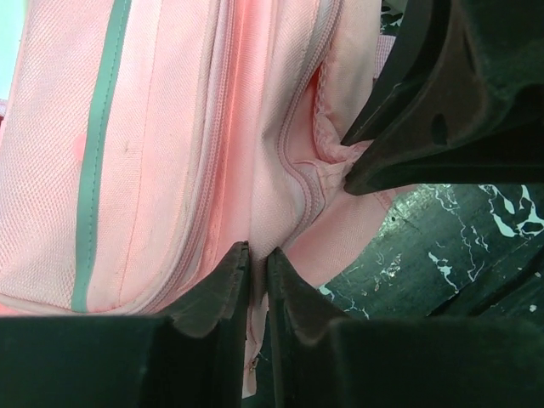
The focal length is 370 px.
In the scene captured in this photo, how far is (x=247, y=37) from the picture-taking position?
0.15 metres

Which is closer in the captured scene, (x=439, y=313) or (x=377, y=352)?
(x=377, y=352)

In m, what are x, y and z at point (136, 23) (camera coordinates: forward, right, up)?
(0.162, -0.060, 0.080)

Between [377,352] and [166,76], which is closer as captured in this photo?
[377,352]

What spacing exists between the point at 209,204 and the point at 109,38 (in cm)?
8.8

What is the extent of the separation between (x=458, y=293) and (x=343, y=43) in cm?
26.5

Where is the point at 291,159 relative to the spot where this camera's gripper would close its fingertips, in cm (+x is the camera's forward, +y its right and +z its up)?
(0.3, 1.4, 3.7)

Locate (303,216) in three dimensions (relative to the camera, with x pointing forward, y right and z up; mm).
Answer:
(148, 13, -5)

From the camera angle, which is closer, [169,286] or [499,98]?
[499,98]

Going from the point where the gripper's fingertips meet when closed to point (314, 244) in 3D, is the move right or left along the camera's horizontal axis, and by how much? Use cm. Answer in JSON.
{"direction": "right", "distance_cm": 2.7}

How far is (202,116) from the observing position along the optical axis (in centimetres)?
14.9

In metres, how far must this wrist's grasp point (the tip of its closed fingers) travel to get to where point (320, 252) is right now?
0.04

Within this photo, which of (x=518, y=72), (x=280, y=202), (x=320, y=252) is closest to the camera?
(x=518, y=72)

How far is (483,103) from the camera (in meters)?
0.07

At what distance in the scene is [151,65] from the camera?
160 mm

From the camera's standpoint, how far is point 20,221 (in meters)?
0.15

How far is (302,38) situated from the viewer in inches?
5.55

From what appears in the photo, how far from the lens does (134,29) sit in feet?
0.53

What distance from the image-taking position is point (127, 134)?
15.8 cm

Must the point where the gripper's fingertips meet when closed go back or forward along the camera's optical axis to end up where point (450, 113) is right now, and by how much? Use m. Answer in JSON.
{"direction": "back", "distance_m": 0.064}

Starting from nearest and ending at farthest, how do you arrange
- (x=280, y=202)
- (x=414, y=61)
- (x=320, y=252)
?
(x=414, y=61), (x=280, y=202), (x=320, y=252)

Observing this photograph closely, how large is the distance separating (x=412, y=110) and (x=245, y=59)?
0.08m

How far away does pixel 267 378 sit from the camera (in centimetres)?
32.8

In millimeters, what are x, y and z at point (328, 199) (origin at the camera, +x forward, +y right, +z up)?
(162, 25, 2)

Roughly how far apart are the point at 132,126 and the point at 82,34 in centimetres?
4.9

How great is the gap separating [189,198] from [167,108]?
4.1 cm

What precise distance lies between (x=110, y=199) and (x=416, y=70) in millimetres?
127
